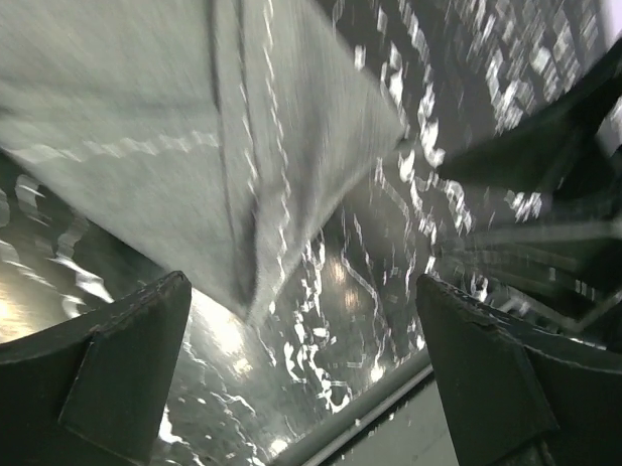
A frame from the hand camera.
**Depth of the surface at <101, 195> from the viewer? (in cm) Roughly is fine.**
About 24 cm.

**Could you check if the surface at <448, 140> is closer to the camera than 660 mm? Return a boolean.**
true

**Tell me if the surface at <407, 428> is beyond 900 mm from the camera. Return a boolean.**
false

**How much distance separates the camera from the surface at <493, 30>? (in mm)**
Maybe 434 mm.

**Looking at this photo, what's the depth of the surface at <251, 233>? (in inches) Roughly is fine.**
12 in or so.

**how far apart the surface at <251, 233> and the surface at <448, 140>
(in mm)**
approx 236 mm

